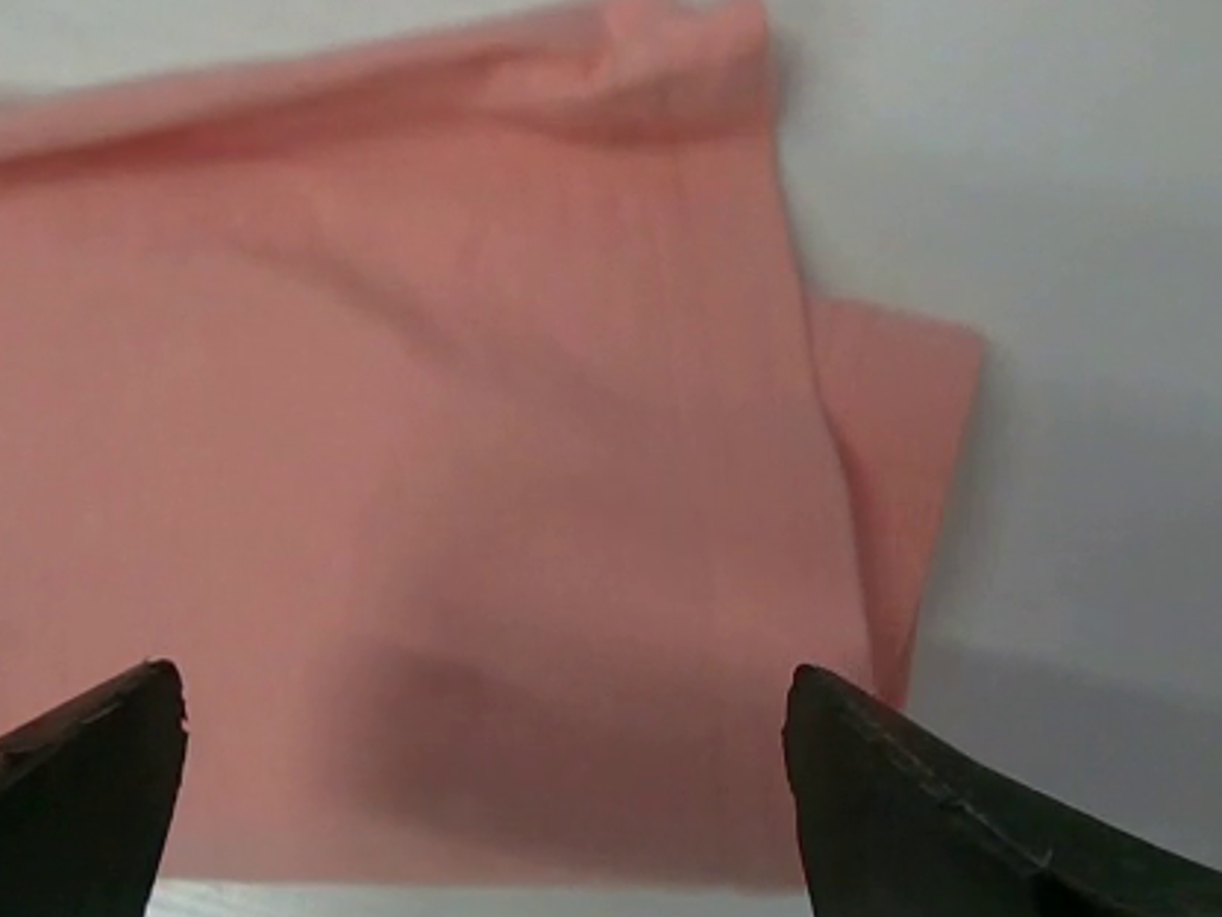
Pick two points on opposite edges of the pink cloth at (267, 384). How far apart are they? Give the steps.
True size ≈ 14.9 cm
Edges: (267, 66), (267, 877)
Size in pixels = 877 − 66 = 811 px
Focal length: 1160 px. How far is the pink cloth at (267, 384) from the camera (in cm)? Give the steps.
Distance = focal length × true size ÷ size in pixels = 1160 × 14.9 ÷ 811 = 21.3 cm
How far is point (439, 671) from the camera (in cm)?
21.2
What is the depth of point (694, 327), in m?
0.204
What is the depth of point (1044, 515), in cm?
20.5
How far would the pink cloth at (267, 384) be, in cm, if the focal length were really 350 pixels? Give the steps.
Distance = focal length × true size ÷ size in pixels = 350 × 14.9 ÷ 811 = 6.4 cm
